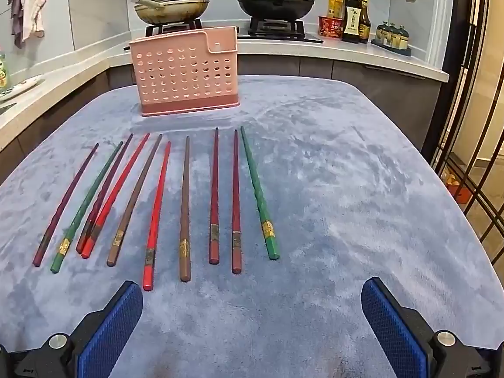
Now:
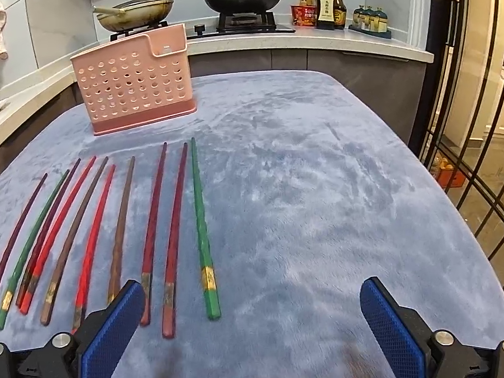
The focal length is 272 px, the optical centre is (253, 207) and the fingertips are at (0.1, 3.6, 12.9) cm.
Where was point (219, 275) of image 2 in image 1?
[277, 228]
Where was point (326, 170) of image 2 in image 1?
[355, 163]
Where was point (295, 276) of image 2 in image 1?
[334, 232]
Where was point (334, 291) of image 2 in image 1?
[363, 246]
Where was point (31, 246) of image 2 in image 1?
[90, 202]
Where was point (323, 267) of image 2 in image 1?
[354, 229]
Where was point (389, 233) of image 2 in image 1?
[403, 211]
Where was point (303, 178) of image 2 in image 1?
[337, 166]
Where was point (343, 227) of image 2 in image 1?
[369, 203]
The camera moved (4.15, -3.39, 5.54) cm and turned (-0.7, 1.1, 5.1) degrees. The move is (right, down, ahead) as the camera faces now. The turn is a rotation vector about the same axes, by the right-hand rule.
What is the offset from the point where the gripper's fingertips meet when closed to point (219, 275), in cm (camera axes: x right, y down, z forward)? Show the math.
Same point in image 1: (277, 228)
Lens distortion: small
With the camera's turn undone = (277, 228) rotated by (0.7, -1.1, -5.1) degrees = (273, 223)
Shift in x = 273 - 219 = 54 px
Pixels from centre = 273 - 253 = 20 px
Depth = (focal length * move right - pixels from centre * move ahead) / shift = (272 * 4.15 - 20 * 5.54) / 54 = (1128.8 - 110.8) / 54 = 1018 / 54 = 18.9 cm
Right of the camera: about -2.4 cm
Down from the camera: about 4.9 cm
From the fingertips = (right, down, depth) - fingertips = (-2.4, 4.9, 18.9) - (0.1, 3.6, 12.9) = (-2.5, 1.3, 6.0) cm
Between the fingers? no
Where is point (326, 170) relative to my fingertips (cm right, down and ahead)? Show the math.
Same point in image 1: (355, 163)
Lens distortion: too large to triangulate
Estimated depth: about 27.0 cm
Right of the camera: about 7.5 cm
Down from the camera: about -3.8 cm
From the fingertips = (right, down, depth) - fingertips = (7.5, -3.8, 27.0) - (0.1, 3.6, 12.9) = (7.4, -7.4, 14.1) cm
Between the fingers? no
